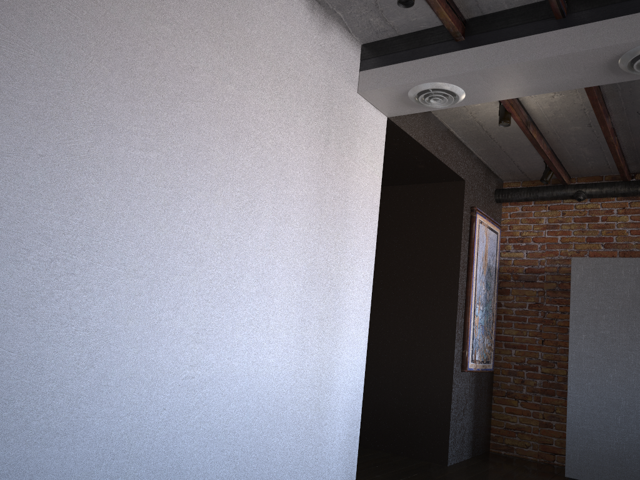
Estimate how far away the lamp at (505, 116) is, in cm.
390.4
